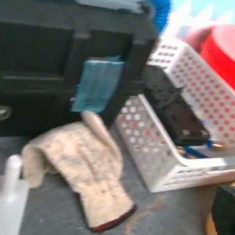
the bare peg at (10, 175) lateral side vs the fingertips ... left
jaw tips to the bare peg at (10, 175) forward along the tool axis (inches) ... 5.2
